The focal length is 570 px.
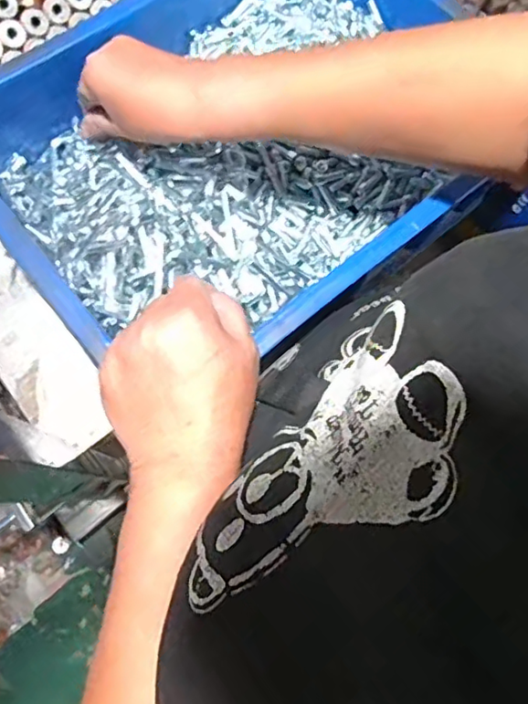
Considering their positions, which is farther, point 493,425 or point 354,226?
point 354,226

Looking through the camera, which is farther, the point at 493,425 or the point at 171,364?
the point at 171,364

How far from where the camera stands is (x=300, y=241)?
47.8 cm

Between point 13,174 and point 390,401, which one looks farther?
point 13,174

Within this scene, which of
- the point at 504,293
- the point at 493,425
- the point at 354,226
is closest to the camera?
the point at 493,425

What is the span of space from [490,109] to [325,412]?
0.20 meters

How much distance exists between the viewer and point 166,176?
1.507 ft

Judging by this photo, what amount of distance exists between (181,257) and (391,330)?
0.23 m

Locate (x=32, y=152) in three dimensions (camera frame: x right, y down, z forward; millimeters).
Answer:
(-203, -174, 474)

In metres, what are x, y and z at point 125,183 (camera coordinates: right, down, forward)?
(-0.110, -0.134, 0.435)

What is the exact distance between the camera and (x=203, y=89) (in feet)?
1.16

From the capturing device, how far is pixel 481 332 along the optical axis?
213 millimetres

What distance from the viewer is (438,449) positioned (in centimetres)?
20.3

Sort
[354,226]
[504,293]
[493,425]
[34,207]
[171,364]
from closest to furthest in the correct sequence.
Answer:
[493,425] < [504,293] < [171,364] < [34,207] < [354,226]

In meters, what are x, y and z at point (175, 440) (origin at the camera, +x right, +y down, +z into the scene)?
(-0.048, 0.047, 0.312)

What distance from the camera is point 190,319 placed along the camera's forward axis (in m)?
0.31

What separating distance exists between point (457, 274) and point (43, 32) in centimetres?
44.7

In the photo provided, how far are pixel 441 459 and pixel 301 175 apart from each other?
347mm

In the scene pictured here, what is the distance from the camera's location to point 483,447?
0.19 metres

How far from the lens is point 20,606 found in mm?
1224

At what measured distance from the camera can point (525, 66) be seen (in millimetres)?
295

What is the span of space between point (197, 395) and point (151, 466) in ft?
0.16

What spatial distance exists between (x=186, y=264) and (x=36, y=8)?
0.914ft
